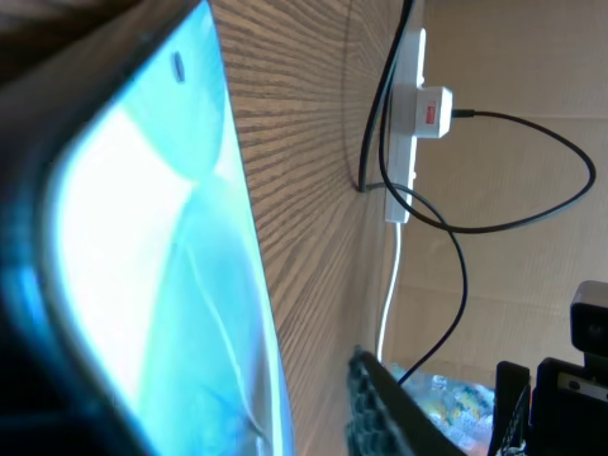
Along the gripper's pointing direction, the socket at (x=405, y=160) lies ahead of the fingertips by 35.7 centimeters.
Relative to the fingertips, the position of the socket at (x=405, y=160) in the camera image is higher.
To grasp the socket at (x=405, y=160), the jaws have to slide right.
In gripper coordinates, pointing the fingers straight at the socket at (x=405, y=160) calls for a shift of 13.8 centimeters right and 5.5 centimeters down.
